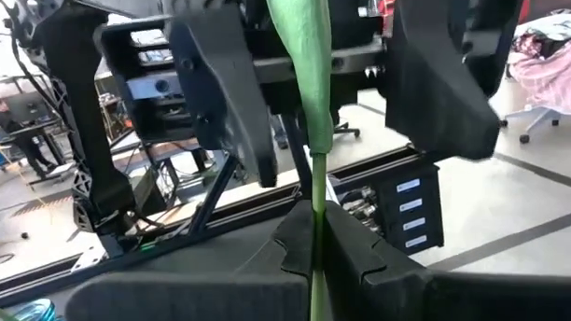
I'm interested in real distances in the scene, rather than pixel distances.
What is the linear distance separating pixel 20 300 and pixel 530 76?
9.196ft

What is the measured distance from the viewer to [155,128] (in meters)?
0.146

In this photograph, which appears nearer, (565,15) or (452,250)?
(452,250)

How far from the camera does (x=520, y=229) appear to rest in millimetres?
1419

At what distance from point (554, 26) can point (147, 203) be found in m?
2.889

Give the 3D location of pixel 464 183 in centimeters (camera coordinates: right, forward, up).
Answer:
(114.7, 190.9, -14.6)

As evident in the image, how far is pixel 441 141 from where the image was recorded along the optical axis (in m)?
0.108

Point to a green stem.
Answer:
(312, 133)

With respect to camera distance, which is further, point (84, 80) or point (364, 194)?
point (364, 194)

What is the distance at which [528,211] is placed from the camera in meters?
1.509

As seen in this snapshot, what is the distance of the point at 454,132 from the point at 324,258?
0.060 m

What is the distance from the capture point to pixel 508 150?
211.8 centimetres

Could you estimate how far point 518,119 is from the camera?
2.524 meters

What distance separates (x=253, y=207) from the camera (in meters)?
0.591

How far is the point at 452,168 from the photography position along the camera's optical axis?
211.1 cm

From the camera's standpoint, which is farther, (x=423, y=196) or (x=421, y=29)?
(x=423, y=196)

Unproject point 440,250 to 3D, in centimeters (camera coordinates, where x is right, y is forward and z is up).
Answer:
(75.1, 143.5, -43.5)

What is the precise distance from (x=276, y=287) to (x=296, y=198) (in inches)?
20.34
